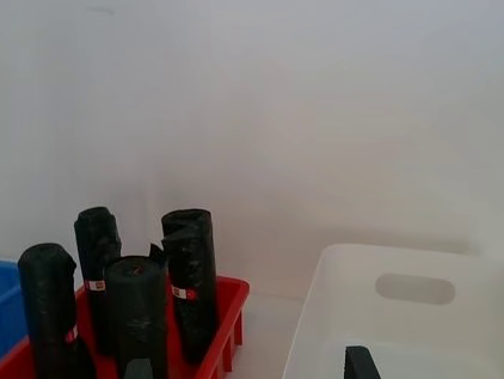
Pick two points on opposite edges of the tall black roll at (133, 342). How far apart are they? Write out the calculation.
Real size ≈ 3.7 cm
Edge pixels: (116, 343), (166, 341)
Size in pixels = √((166 − 116)² + (343 − 341)²) = 50 px
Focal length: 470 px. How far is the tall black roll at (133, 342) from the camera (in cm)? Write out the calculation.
Depth = focal length × real size / size in pixels = 470 × 3.7 / 50 = 34.8 cm
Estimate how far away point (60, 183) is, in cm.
65.4
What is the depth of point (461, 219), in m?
0.519
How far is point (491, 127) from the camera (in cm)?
47.6
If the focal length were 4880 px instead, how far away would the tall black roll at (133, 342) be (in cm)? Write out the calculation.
Depth = focal length × real size / size in pixels = 4880 × 3.7 / 50 = 361.1 cm
